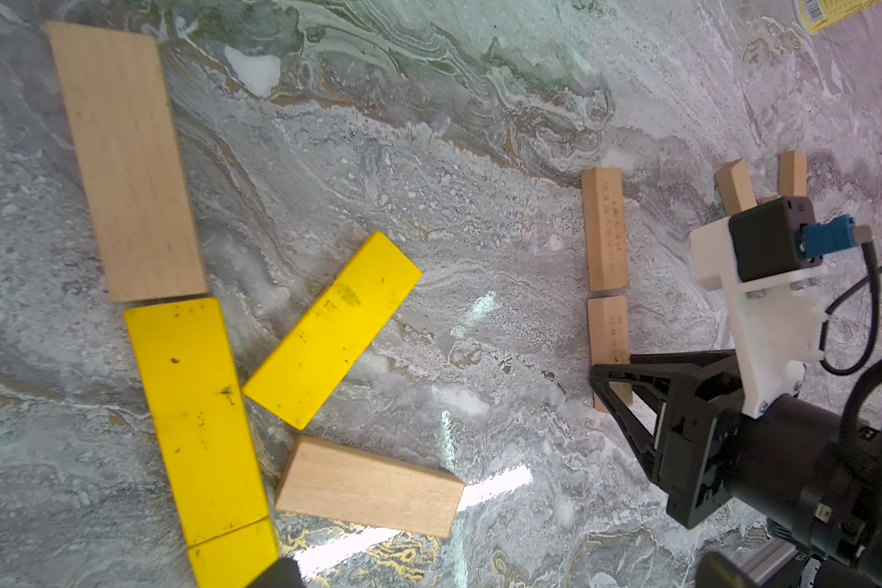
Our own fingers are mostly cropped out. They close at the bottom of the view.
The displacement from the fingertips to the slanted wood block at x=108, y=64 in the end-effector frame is 5 inches left, 4 inches up and 4 inches forward.
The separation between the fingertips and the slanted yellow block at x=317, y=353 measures 5 inches.
